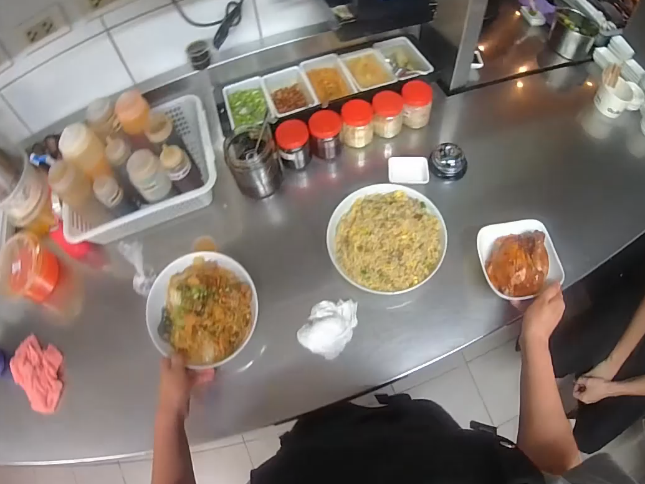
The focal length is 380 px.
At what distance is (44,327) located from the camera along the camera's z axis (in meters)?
0.724

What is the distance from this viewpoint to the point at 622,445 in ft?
4.219

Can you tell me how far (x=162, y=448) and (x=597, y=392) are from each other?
1096 millimetres

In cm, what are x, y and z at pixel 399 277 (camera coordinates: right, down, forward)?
(12.4, 5.8, 61.3)

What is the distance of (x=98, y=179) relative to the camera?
63.1cm

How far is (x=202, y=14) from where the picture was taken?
619 millimetres

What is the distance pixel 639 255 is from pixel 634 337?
32.8cm

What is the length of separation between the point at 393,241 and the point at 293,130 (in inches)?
11.61

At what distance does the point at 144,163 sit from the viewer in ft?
2.035

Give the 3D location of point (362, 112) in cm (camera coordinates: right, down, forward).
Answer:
(7.8, -25.7, 73.2)

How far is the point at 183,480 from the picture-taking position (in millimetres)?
420

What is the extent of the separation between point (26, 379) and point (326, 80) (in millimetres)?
943

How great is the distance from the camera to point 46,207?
719mm

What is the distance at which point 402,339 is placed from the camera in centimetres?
62.7

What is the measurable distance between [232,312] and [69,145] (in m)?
0.429

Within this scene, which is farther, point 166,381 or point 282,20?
point 282,20

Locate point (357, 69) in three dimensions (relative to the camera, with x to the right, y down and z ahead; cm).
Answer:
(7.8, -39.0, 80.7)

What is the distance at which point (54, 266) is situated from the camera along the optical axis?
740 mm

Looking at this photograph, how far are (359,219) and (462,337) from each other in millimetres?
277
